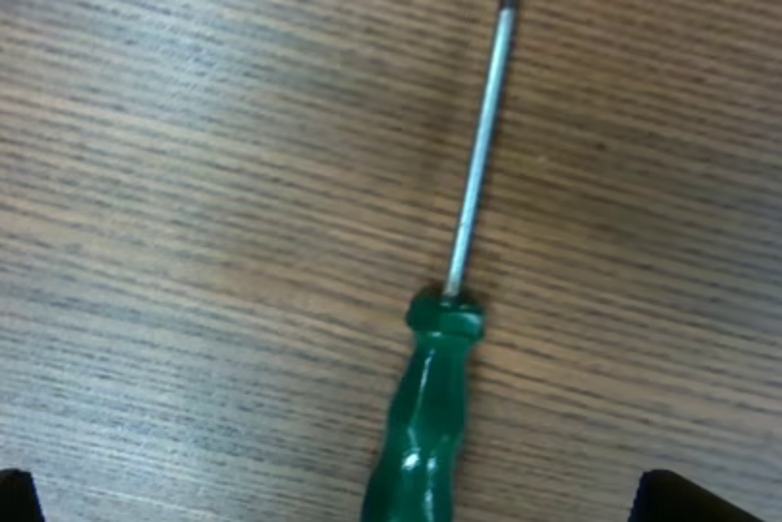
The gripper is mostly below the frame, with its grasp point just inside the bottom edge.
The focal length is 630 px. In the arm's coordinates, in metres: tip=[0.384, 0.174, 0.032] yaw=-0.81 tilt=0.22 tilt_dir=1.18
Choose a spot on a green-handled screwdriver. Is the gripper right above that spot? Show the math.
Green-handled screwdriver: pixel (406, 509)
Going straight down, the gripper lands at: (356, 379)
Gap right in the picture ≈ 0.012 m
Gap up in the picture ≈ -0.020 m
Picture right, in the arm's axes = (cos(yaw), sin(yaw)) = (cos(-0.81), sin(-0.81)) = (0.689, -0.724)
Picture up, in the arm's axes = (-sin(yaw), cos(yaw)) = (0.724, 0.689)
Move = gap right × picture right + gap up × picture up = 0.012 × (0.689, -0.724) + (-0.020) × (0.724, 0.689) = (-0.006, -0.022) m
Target = tip + move = (0.384, 0.174) + (-0.006, -0.022) = (0.378, 0.152) m
Length of the move = √((-0.006)² + (-0.022)²) = 0.023 m
Lined up (within 0.02 m)? 0.023 ≥ 0.02, so no
